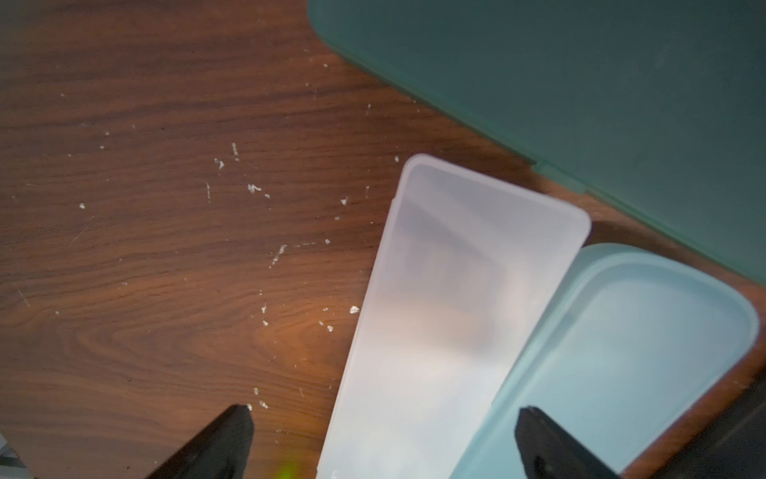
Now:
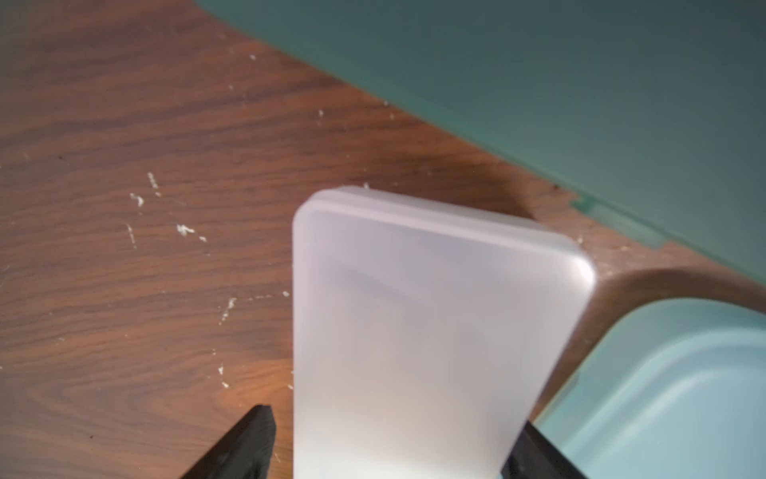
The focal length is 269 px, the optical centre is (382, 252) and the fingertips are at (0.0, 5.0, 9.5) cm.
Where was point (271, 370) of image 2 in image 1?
[307, 308]
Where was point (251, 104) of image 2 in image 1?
[320, 97]
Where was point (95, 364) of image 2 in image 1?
[151, 307]
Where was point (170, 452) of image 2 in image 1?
[203, 393]
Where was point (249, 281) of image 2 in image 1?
[299, 231]
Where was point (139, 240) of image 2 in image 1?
[214, 196]
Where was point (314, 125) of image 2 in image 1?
[364, 114]
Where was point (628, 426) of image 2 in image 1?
[569, 329]
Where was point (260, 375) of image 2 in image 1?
[297, 313]
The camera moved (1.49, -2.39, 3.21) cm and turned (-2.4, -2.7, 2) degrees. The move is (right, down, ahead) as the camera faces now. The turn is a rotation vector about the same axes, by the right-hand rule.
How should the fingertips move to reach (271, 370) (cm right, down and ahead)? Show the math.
In image 1: (307, 308)
Lens distortion: small
With the camera's turn undone = (307, 308) rotated by (2.4, 2.7, -2) degrees = (323, 298)
Disparity in y = 298 - 370 = -72 px
Pixels from centre = 298 - 252 = 46 px
Depth = (focal length * move down - pixels from centre * move ahead) / disparity = (269 * (-2.39) - 46 * 3.21) / (-72) = (-642.91 - 147.66) / (-72) = -790.57 / (-72) = 11.0 cm
Right of the camera ~ -4.5 cm
Down from the camera ~ 4.5 cm
From the fingertips = (right, down, depth) - fingertips = (-4.5, 4.5, 11.0) - (0.0, 5.0, 9.5) = (-4.5, -0.5, 1.5) cm
Is that point where the fingertips would close? no
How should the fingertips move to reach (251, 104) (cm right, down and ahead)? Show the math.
In image 1: (320, 97)
Lens distortion: small
With the camera's turn undone = (320, 97) rotated by (2.4, 2.7, -2) degrees = (326, 85)
Disparity in x = 326 - 251 = 75 px
Pixels from centre = 326 - 382 = -56 px
Depth = (focal length * move right - pixels from centre * move ahead) / disparity = (269 * 1.49 - (-56) * 3.21) / 75 = (400.81 - (-179.76)) / 75 = 580.57 / 75 = 7.7 cm
Right of the camera ~ -3.8 cm
Down from the camera ~ -4.0 cm
From the fingertips = (right, down, depth) - fingertips = (-3.8, -4.0, 7.7) - (0.0, 5.0, 9.5) = (-3.8, -9.0, -1.8) cm
Is that point where the fingertips would close? no
